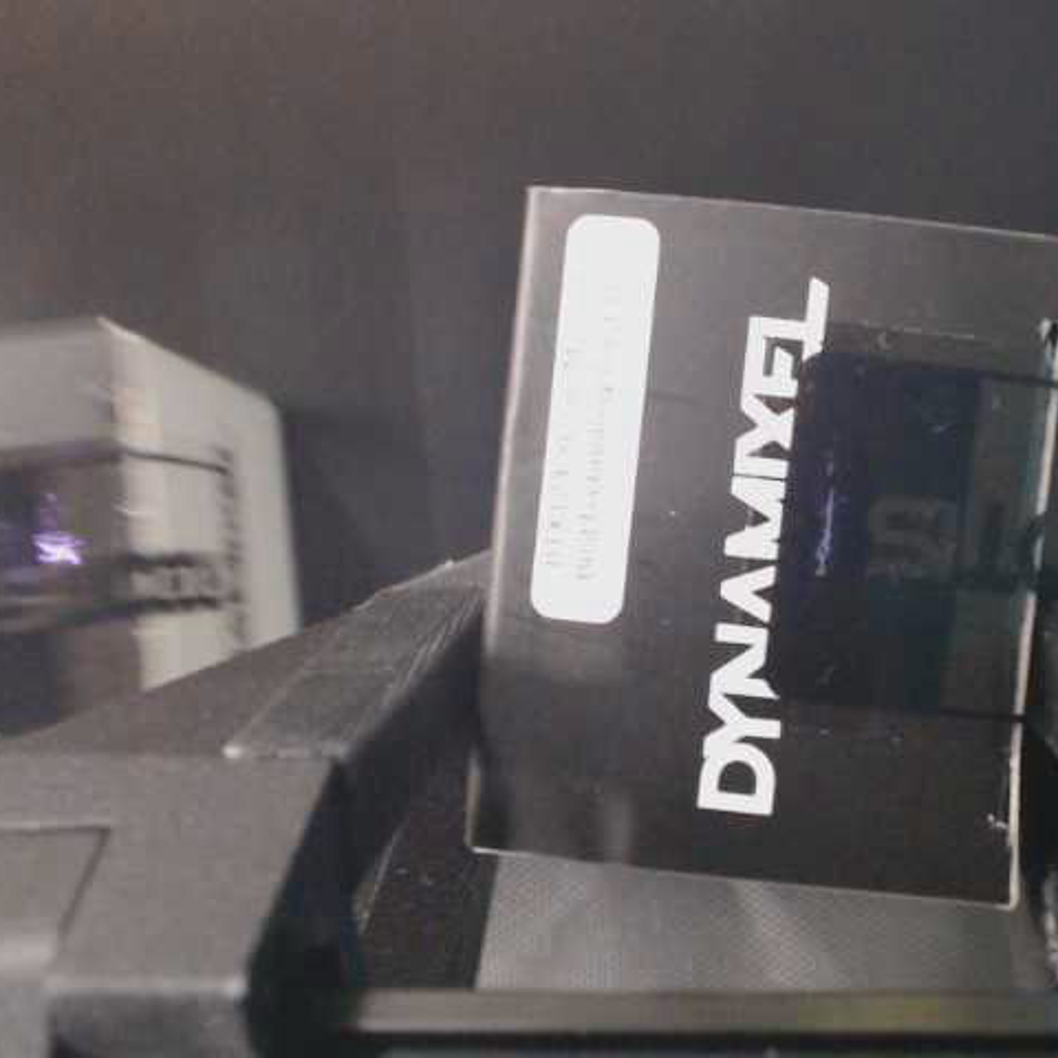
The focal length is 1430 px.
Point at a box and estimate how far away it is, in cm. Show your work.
Pixel: (783, 413)
Endpoints: (737, 875), (804, 210)
Apparent span = √((804 − 737)² + (875 − 210)²) = 668 px
Real span ≈ 5.7 cm
Depth = focal length × real span ÷ apparent span = 1430 × 5.7 ÷ 668 = 12.2 cm
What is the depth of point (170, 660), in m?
0.17
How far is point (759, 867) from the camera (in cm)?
12.3
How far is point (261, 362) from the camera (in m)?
0.22
